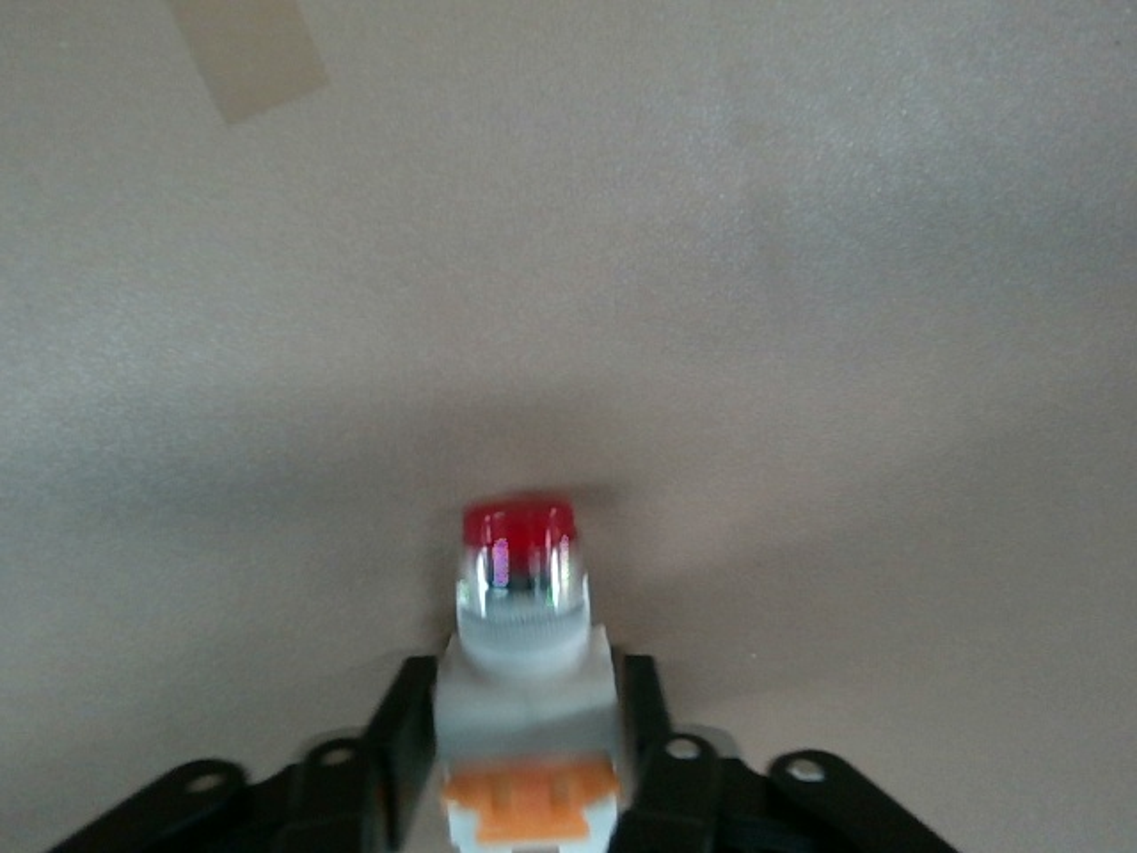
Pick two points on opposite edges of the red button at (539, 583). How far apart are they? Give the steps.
Actual span ≈ 2.7 cm
Edges: (457, 583), (587, 583)
Apparent span = 587 - 457 = 130 px
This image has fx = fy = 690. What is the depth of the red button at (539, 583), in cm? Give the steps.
Depth = focal length * actual span / apparent span = 690 * 2.7 / 130 = 14.3 cm
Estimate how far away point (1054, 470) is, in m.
0.16
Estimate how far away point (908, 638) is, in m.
0.17
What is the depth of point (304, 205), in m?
0.14
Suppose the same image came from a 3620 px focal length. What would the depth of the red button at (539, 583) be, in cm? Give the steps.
Depth = focal length * actual span / apparent span = 3620 * 2.7 / 130 = 75.2 cm
